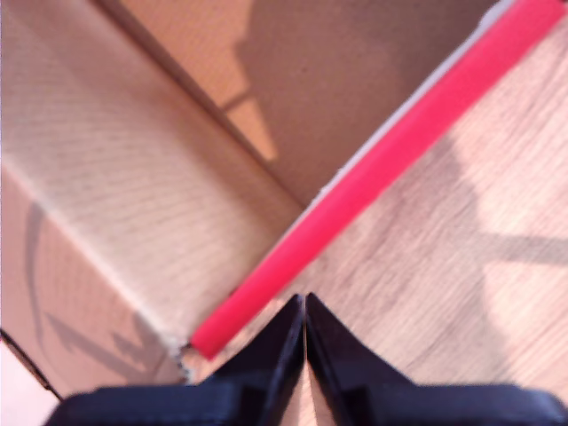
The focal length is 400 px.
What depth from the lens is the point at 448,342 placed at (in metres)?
0.18

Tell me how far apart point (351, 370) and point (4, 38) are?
126mm

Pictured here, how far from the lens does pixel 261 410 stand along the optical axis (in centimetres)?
6.8

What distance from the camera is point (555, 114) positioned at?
157 mm

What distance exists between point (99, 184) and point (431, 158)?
130mm

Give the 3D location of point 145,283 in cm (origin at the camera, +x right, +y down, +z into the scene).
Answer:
(-3.2, 1.3, 8.7)

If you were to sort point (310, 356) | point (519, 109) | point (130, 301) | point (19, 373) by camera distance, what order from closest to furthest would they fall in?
point (130, 301)
point (310, 356)
point (519, 109)
point (19, 373)

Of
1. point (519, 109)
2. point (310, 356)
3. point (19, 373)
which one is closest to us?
point (310, 356)

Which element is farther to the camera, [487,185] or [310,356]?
[487,185]

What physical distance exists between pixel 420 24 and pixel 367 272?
108 mm

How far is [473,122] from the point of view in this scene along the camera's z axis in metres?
0.17

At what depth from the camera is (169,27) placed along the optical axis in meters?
0.20

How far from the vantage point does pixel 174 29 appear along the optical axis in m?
0.20

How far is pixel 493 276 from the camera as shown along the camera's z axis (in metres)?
0.17

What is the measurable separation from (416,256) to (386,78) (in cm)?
7.8

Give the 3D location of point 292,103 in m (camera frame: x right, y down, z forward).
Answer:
(-0.001, -0.055, 0.185)

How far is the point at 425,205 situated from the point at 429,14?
0.254ft

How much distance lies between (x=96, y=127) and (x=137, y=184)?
21 millimetres

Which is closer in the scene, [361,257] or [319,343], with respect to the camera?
[319,343]

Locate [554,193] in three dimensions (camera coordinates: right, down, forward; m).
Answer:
(0.103, -0.011, 0.160)

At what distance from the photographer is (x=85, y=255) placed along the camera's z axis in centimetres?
8.3

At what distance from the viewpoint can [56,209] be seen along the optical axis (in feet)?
0.28

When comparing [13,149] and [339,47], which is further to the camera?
[339,47]
